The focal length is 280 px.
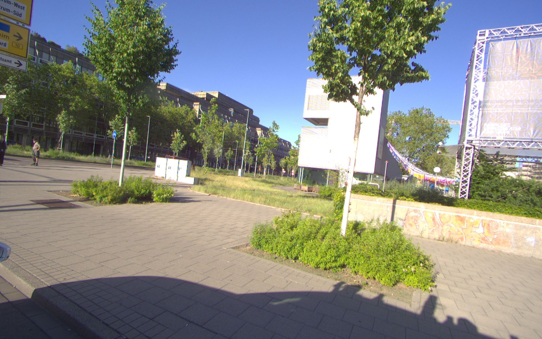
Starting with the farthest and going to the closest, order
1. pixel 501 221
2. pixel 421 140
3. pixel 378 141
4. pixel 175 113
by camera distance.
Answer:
pixel 175 113
pixel 421 140
pixel 378 141
pixel 501 221

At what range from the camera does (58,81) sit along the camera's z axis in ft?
162

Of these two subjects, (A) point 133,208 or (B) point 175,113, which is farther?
(B) point 175,113

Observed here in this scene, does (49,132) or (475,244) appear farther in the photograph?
(49,132)

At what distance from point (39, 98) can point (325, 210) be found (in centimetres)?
5792

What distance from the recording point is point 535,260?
6599mm

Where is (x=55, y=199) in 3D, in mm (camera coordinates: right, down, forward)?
(-5814, 561, 7457)

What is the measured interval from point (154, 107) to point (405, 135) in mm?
70894

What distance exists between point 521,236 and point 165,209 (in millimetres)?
9107

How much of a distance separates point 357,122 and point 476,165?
1321cm

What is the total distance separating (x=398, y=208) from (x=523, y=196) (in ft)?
26.9

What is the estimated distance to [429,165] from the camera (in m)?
64.4

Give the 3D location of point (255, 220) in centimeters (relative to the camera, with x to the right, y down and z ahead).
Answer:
(-44, 112, 747)

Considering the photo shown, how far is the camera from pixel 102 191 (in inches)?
303

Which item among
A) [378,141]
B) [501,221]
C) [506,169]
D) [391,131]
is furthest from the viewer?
[391,131]

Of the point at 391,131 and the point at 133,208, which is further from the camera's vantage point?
the point at 391,131

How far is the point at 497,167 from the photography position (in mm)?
13495

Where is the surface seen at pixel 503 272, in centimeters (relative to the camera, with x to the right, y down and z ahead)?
(438, 174, 529)

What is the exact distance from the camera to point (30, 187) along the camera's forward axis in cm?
887

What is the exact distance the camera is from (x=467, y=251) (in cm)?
673

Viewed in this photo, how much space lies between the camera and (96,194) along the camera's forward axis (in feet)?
25.1

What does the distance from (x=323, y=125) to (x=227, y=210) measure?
3296cm

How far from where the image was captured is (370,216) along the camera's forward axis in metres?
8.64
